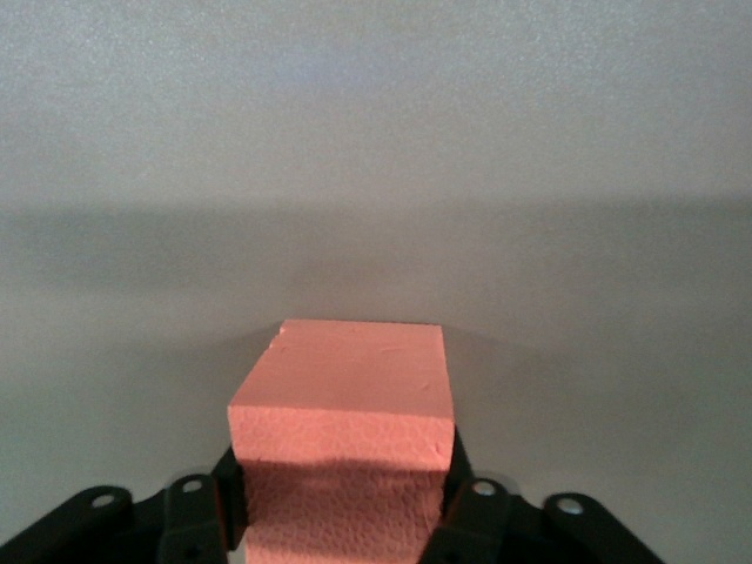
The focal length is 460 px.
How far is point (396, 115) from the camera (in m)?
0.146
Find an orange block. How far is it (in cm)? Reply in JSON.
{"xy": [343, 417], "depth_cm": 11.9}
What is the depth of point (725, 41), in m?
0.136
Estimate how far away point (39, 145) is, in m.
0.154
